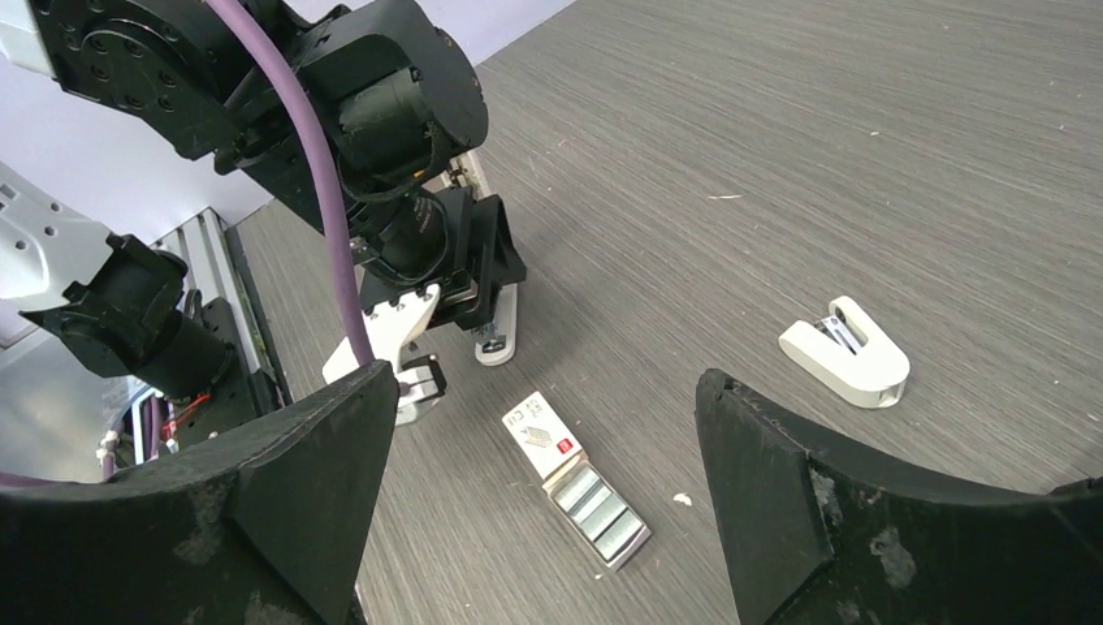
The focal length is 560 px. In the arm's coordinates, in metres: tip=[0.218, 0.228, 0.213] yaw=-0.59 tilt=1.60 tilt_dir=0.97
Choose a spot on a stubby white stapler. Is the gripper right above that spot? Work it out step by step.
Stubby white stapler: at (840, 348)
Spot straight below the gripper: (666, 584)
Error right in the image ≈ 0.116 m
Error up in the image ≈ 0.105 m
Image right, in the arm's axes = (cos(yaw), sin(yaw)) = (cos(-0.59), sin(-0.59)) = (0.831, -0.556)
Image up, in the arm's axes = (-sin(yaw), cos(yaw)) = (0.556, 0.831)
Move = error right × image right + error up × image up = 0.116 × (0.831, -0.556) + 0.105 × (0.556, 0.831) = (0.155, 0.023) m
New position = tip + move = (0.218, 0.228) + (0.155, 0.023) = (0.373, 0.251) m
Length of the move = √(0.155² + 0.023²) = 0.157 m
Lined up (within 0.02 m)? 0.157 ≥ 0.02, so no
